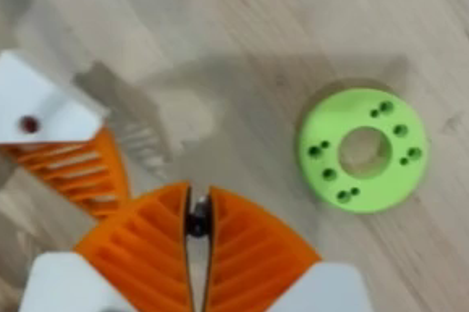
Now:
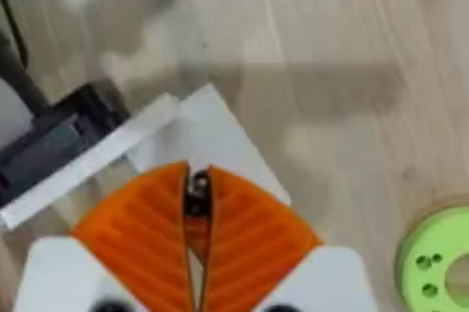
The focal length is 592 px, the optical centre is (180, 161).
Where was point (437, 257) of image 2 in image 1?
[325, 144]
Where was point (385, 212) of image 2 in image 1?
[272, 119]
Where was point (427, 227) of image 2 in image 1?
[310, 120]
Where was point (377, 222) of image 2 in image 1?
[268, 130]
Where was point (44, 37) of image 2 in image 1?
out of view
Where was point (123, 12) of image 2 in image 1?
out of view
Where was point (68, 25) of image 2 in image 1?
out of view
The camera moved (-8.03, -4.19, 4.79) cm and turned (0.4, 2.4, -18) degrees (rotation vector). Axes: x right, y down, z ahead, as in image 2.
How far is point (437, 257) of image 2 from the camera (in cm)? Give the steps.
Match in image 1: (325, 144)
Lens distortion: small
With the camera's turn undone = (325, 144) rotated by (-0.4, -2.4, 18) degrees = (297, 190)
Parallax in x = 297 − 437 = -140 px
Pixels from centre = 297 − 180 = 117 px
Depth = (focal length × move right − pixels from centre × move ahead) ÷ parallax = (592 × (-8.03) − 117 × 4.79) ÷ (-140) = (-4753.76 − 560.43) ÷ (-140) = -5314.19 ÷ (-140) = 38.0 cm
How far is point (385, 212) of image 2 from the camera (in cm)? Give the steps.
Match in image 1: (272, 119)
Lens distortion: small
With the camera's turn undone = (272, 119) rotated by (-0.4, -2.4, 18) degrees = (255, 150)
Parallax in x = 255 − 385 = -130 px
Pixels from centre = 255 − 180 = 75 px
Depth = (focal length × move right − pixels from centre × move ahead) ÷ parallax = (592 × (-8.03) − 75 × 4.79) ÷ (-130) = (-4753.76 − 359.25) ÷ (-130) = -5113.01 ÷ (-130) = 39.3 cm
